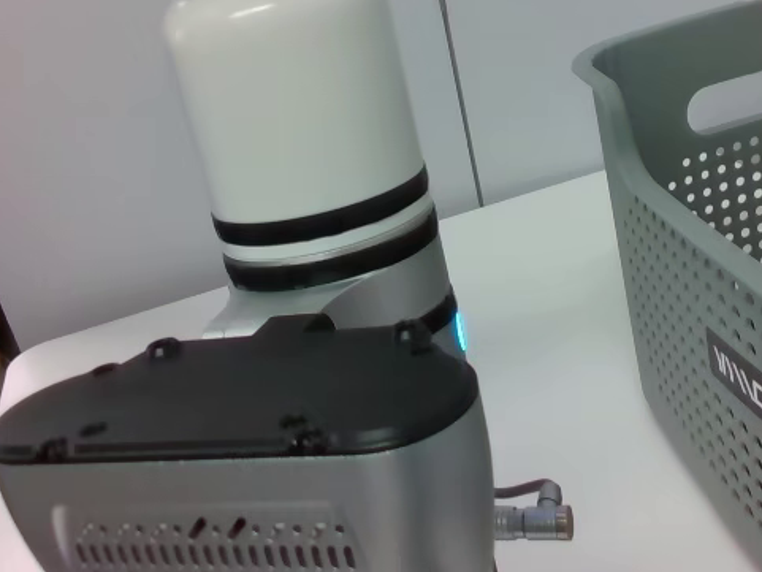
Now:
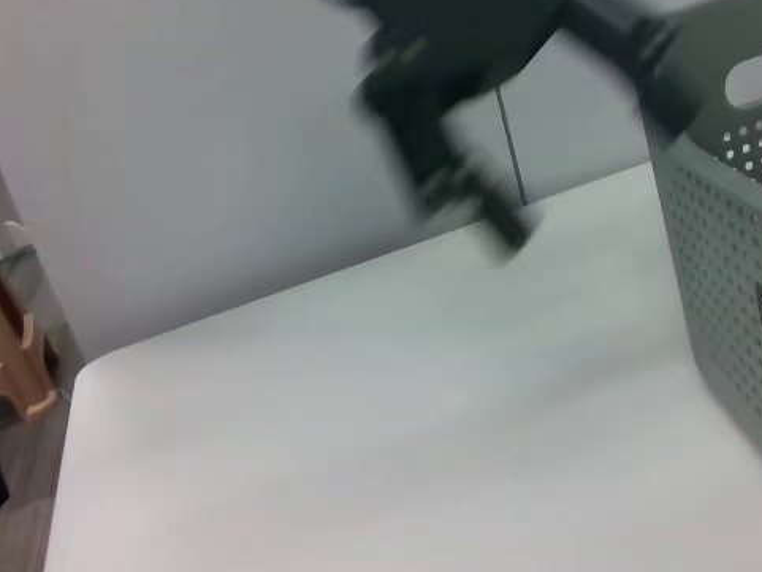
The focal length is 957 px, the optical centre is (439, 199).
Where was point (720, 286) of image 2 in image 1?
[670, 322]
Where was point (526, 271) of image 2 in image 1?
[475, 277]
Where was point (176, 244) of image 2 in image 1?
[119, 233]
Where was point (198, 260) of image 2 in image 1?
[141, 250]
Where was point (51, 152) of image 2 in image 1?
out of view
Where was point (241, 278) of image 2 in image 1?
[186, 269]
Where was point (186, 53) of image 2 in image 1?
[135, 36]
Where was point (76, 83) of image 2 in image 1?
[18, 61]
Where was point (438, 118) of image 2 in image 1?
moved
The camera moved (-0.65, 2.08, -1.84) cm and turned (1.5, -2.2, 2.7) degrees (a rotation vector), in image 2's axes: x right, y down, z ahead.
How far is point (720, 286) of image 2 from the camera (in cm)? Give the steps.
Same point in image 1: (670, 322)
Lens distortion: small
Corrected for the turn = (670, 322) rotated by (-1.5, 2.2, -2.7) degrees = (716, 337)
Shift in y = 337 - 286 = 51 px
Pixels from centre = 337 - 199 = 138 px
Depth = (focal length * move down - pixels from centre * move ahead) / shift = (957 * 2.08 - 138 * (-1.84)) / 51 = (1990.56 - (-253.92)) / 51 = 2244.48 / 51 = 44.0 cm
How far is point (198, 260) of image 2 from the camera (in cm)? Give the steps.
Same point in image 1: (141, 250)
Lens distortion: small
Corrected for the turn = (141, 250) rotated by (-1.5, 2.2, -2.7) degrees = (184, 287)
Shift in y = 287 - 260 = 27 px
Pixels from centre = 287 - 199 = 88 px
Depth = (focal length * move down - pixels from centre * move ahead) / shift = (957 * 2.08 - 88 * (-1.84)) / 27 = (1990.56 - (-161.92)) / 27 = 2152.48 / 27 = 79.7 cm
